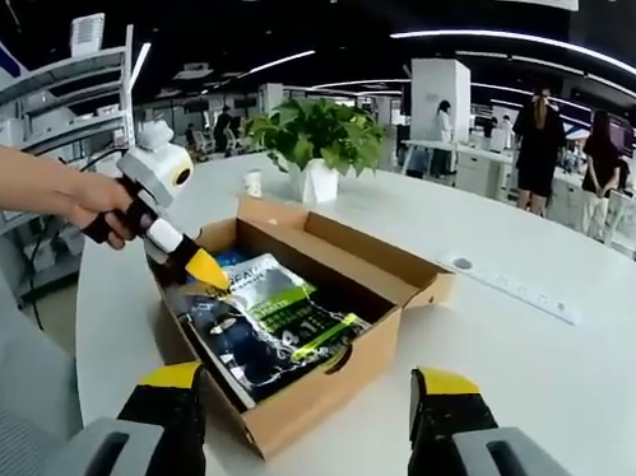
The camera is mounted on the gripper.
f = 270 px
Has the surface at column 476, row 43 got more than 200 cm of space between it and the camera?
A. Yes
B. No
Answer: A
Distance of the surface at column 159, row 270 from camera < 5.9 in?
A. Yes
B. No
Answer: B
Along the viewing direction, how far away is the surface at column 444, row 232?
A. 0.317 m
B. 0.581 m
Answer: B
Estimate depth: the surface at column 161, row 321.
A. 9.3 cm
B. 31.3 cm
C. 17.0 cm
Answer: B
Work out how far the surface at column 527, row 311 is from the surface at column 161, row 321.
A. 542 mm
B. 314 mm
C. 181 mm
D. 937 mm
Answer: A
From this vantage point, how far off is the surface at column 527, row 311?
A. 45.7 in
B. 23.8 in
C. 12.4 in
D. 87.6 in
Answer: C
